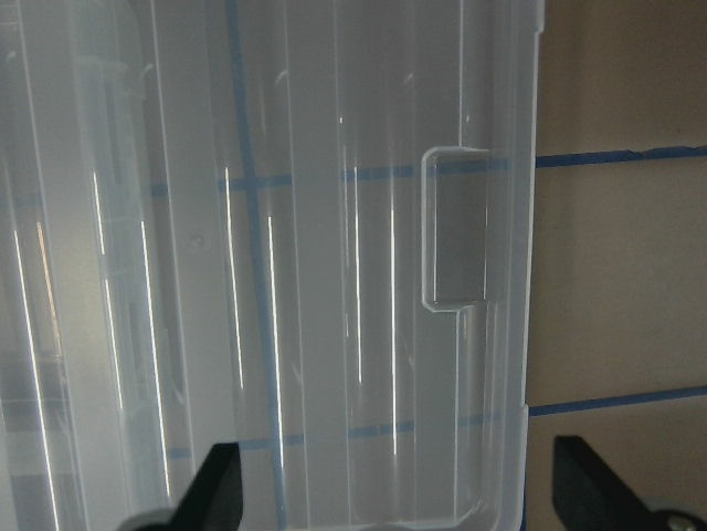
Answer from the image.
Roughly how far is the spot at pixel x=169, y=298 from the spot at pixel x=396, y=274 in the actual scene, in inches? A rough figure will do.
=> They're about 8 in apart.
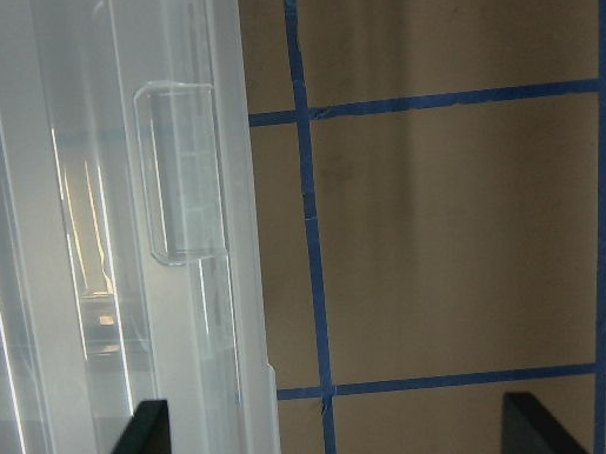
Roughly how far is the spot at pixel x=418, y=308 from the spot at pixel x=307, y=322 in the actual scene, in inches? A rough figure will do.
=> They're about 4 in apart.
